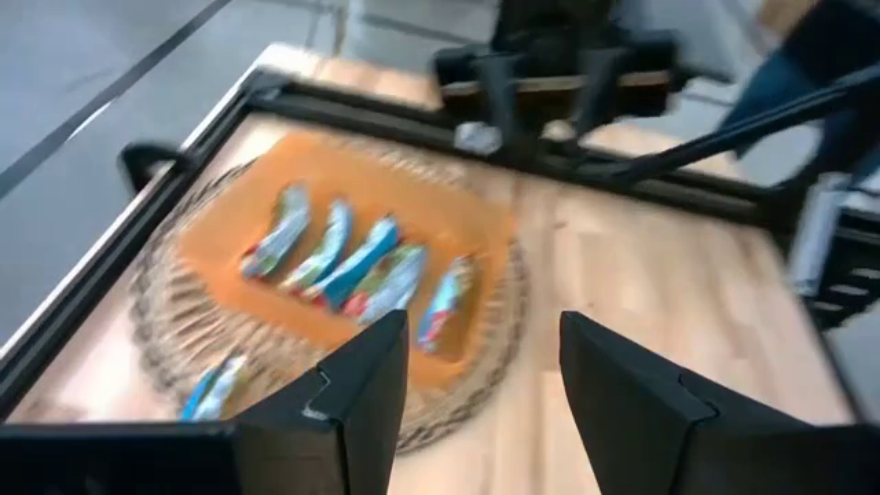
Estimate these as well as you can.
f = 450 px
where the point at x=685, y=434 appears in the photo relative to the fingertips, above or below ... Below.
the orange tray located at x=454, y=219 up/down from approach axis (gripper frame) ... Down 7.6 cm.
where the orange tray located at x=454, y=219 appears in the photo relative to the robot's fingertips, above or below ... Above.
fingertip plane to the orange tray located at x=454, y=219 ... 36.8 cm.
